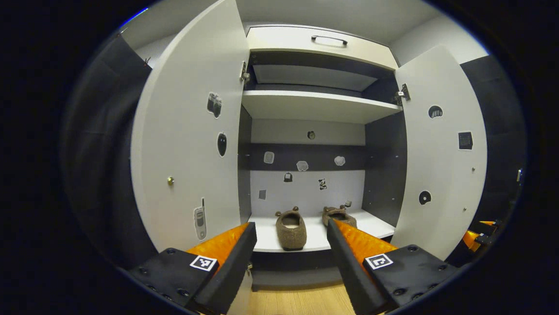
the depth at the handle at x=330, y=38? Roughly is fine. If something is missing from the image, reply "N/A".
~0.32 meters
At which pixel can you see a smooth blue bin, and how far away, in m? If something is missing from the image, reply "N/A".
N/A
